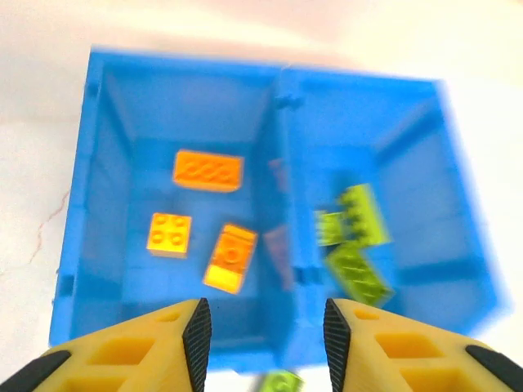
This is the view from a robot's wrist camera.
If fog creeps into the image from the top edge, which of the orange brick seen at (198, 171) or the yellow brick seen at (169, 232) is swallowed first?
A: the yellow brick
B: the orange brick
B
When handing tools across in bottom-to-top image order, which of the orange brick seen at (198, 171) or the yellow brick seen at (169, 232) passes over first?
A: the orange brick
B: the yellow brick
B
Would cropping away the right half of this picture keep the yellow brick seen at (169, 232) in view?
A: no
B: yes
B
